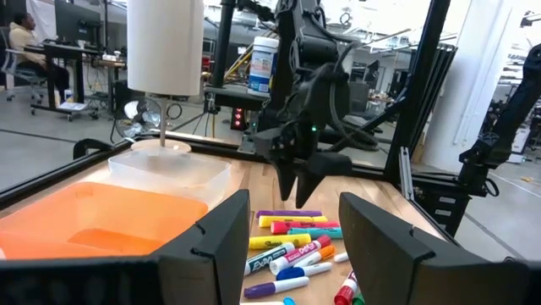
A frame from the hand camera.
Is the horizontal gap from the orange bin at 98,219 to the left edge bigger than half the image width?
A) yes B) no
B
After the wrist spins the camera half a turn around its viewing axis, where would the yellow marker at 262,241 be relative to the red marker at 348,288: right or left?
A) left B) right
B
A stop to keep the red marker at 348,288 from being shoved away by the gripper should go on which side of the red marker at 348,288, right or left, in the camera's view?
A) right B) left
A
